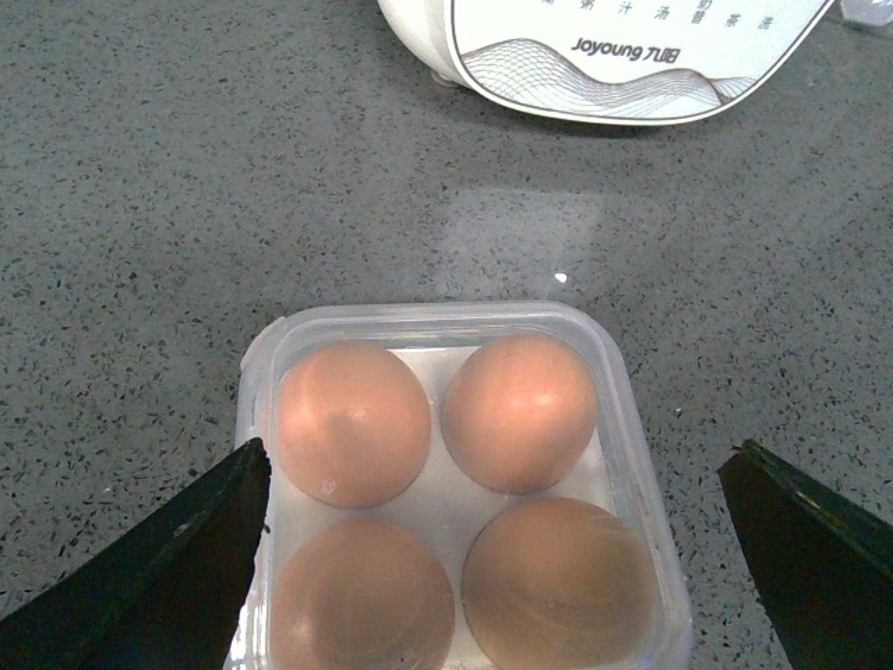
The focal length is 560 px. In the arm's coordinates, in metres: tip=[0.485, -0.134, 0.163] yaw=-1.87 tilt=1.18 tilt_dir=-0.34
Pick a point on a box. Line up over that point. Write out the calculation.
Box: pixel (444, 505)
Spot straight below the gripper: (454, 554)
Error right in the image ≈ -0.003 m
Error up in the image ≈ 0.013 m
Image right, in the arm's axes = (cos(yaw), sin(yaw)) = (cos(-1.87), sin(-1.87)) = (-0.295, -0.956)
Image up, in the arm's axes = (-sin(yaw), cos(yaw)) = (0.956, -0.295)
Move = error right × image right + error up × image up = -0.003 × (-0.295, -0.956) + 0.013 × (0.956, -0.295) = (0.013, -0.001) m
Target = tip + move = (0.485, -0.134) + (0.013, -0.001) = (0.498, -0.135) m
Length of the move = √(0.013² + (-0.001)²) = 0.013 m
Already lined up (within 0.02 m)? 0.013 < 0.02, so yes
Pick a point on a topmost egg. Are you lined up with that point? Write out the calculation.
Topmost egg: pixel (519, 415)
Spot straight below the gripper: (454, 554)
Error right in the image ≈ 0.013 m
Error up in the image ≈ 0.027 m
Image right, in the arm's axes = (cos(yaw), sin(yaw)) = (cos(-1.87), sin(-1.87)) = (-0.295, -0.956)
Image up, in the arm's axes = (-sin(yaw), cos(yaw)) = (0.956, -0.295)
Move = error right × image right + error up × image up = 0.013 × (-0.295, -0.956) + 0.027 × (0.956, -0.295) = (0.022, -0.020) m
Target = tip + move = (0.485, -0.134) + (0.022, -0.020) = (0.507, -0.154) m
Length of the move = √(0.022² + (-0.020)²) = 0.030 m
Lined up (within 0.02 m)? 0.030 ≥ 0.02, so no
